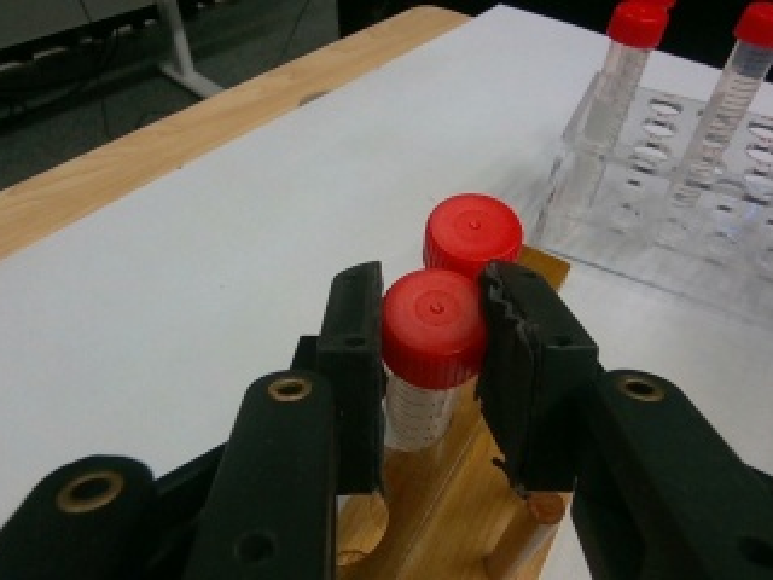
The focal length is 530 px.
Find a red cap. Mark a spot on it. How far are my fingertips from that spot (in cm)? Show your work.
Where the fingertips would meet: at (428, 325), depth ≈ 11.4 cm
Red cap: at (436, 334), depth ≈ 8.2 cm
Forward = object depth - fingertip depth = 8.2 - 11.4 = -3.2 cm
Right of the fingertips ≈ -0.2 cm
Down from the fingertips ≈ -0.1 cm
Distance = √(forward² + right² + down²) = √((-3.2)² + (-0.2)² + (-0.1)²) = 3.2 cm
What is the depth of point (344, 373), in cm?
7.3
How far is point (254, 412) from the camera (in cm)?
6.5
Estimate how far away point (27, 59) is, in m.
1.758
